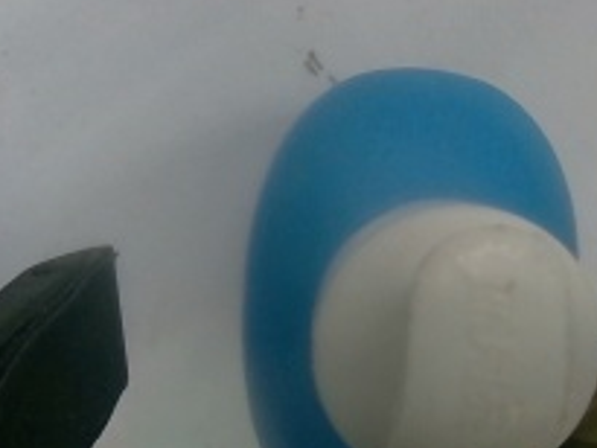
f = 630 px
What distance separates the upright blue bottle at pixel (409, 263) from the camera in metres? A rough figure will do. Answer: The distance between the lens and the upright blue bottle at pixel (409, 263) is 0.06 m.
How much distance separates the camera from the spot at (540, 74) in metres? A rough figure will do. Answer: The z-distance from the camera to the spot at (540, 74) is 0.25 m.
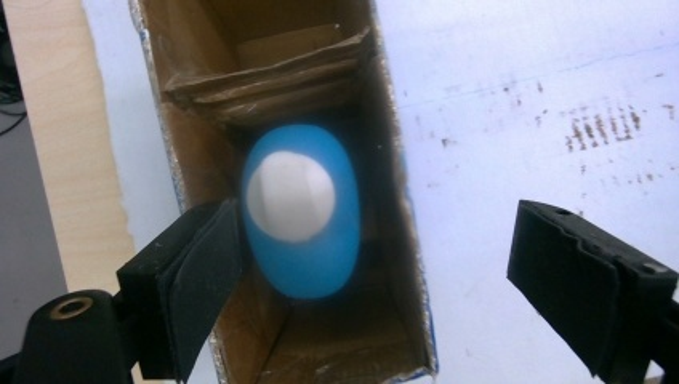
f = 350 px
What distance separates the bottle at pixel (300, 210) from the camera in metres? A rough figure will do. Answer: The distance between the lens and the bottle at pixel (300, 210) is 0.12 m.
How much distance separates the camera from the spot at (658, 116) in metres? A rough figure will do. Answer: The z-distance from the camera to the spot at (658, 116) is 0.32 m.
